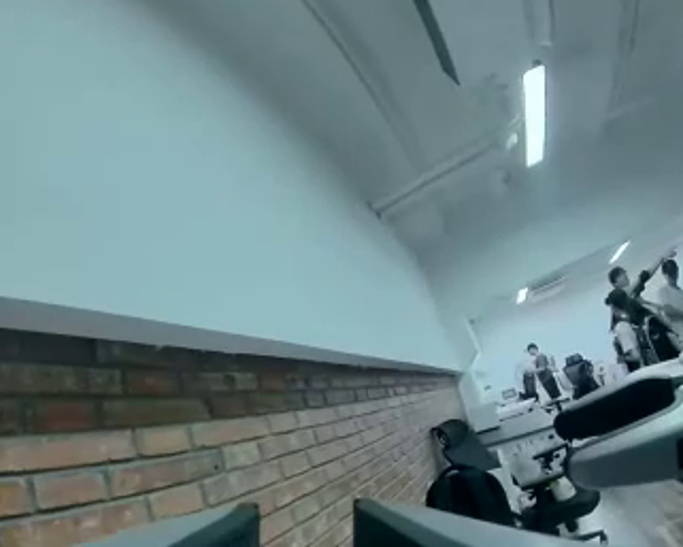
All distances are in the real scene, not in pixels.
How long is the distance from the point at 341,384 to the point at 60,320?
3.133ft

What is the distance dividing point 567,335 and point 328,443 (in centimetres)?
476.3

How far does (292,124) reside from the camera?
5.977 ft

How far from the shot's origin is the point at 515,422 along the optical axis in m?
2.58

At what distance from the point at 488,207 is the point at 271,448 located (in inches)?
153.97

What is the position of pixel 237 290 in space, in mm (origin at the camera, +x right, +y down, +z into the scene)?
(-216, 31, 649)

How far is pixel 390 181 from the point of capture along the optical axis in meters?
2.95

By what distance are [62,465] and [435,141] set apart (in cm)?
309.6

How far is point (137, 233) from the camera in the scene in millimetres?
485

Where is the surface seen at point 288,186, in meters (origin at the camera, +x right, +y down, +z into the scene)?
(-0.199, -0.341, 1.248)

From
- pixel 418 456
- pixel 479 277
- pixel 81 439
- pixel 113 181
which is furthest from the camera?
pixel 479 277

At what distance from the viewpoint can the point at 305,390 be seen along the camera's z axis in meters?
0.92

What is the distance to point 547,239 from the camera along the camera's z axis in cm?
347.2

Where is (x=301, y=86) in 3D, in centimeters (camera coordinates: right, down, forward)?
(-22.1, -116.8, 192.7)

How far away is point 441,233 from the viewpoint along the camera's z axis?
4059 mm

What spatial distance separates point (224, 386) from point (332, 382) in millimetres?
514

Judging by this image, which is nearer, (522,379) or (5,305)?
(5,305)

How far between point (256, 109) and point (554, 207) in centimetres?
347.9

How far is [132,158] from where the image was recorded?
56.0 centimetres

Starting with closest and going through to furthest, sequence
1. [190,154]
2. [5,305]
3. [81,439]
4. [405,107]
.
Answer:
1. [5,305]
2. [81,439]
3. [190,154]
4. [405,107]

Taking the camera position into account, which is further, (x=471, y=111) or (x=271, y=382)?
(x=471, y=111)

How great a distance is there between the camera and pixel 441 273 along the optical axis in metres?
4.00
